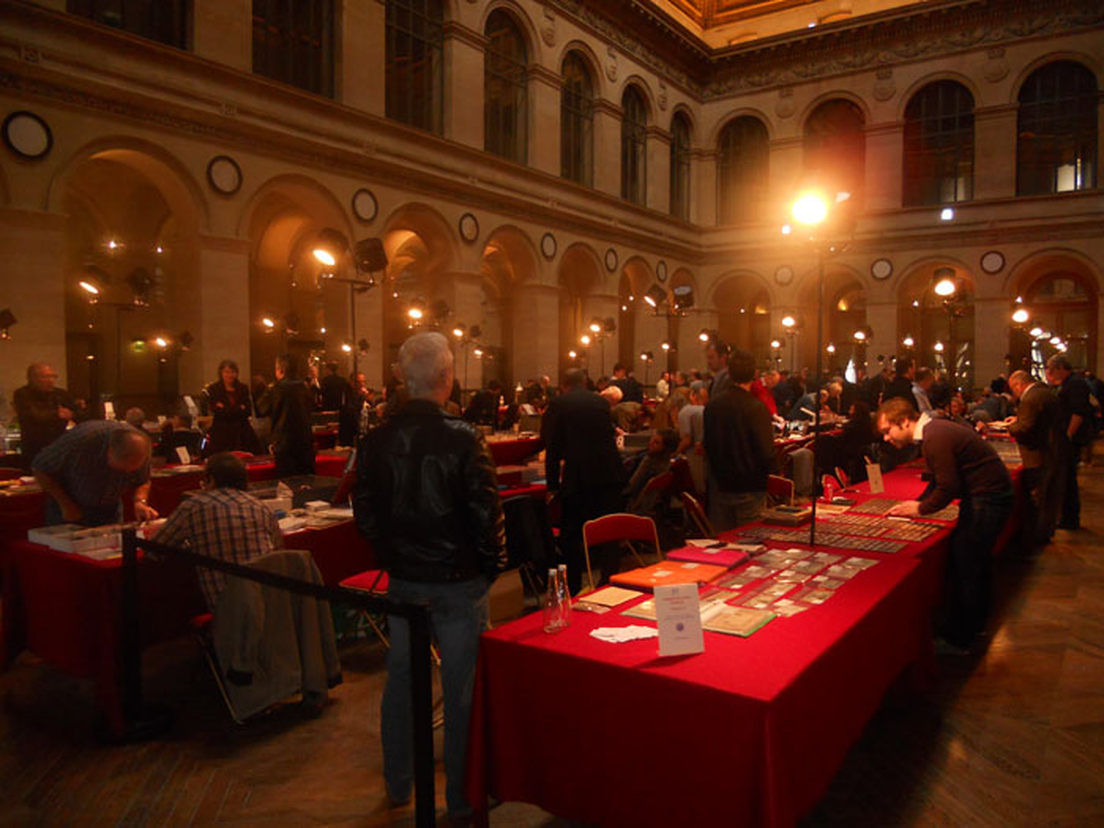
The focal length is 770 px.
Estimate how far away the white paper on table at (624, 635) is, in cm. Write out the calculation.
Edge pixels: (590, 635), (657, 630)
Actual size ~ 24.4 cm
Size in pixels = sqrt((657 - 590)**2 + (635 - 630)**2) = 67 px
Depth = focal length * actual size / size in pixels = 770 * 24.4 / 67 = 280.4 cm
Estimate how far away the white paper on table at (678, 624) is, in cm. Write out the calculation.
Edge pixels: (675, 584), (682, 656)
Actual size ~ 24.1 cm
Size in pixels = sqrt((682 - 675)**2 + (656 - 584)**2) = 72 px
Depth = focal length * actual size / size in pixels = 770 * 24.1 / 72 = 257.7 cm
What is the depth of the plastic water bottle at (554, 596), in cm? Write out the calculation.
Edge pixels: (552, 567), (555, 632)
Actual size ~ 24.4 cm
Size in pixels = sqrt((555 - 552)**2 + (632 - 567)**2) = 65 px
Depth = focal length * actual size / size in pixels = 770 * 24.4 / 65 = 289.0 cm
